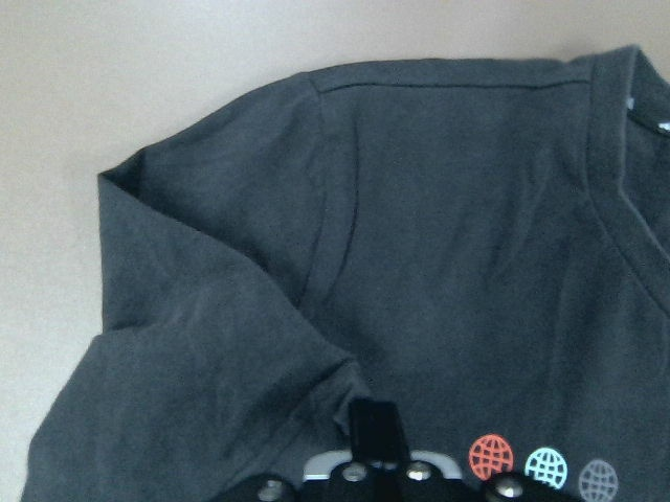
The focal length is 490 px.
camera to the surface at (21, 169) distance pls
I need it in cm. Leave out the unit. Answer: 19.5
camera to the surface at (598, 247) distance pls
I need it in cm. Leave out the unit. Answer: 22.7
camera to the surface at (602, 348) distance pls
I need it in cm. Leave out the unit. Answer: 22.1
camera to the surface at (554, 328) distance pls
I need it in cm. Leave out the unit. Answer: 22.6
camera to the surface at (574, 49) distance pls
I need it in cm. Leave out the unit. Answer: 22.4
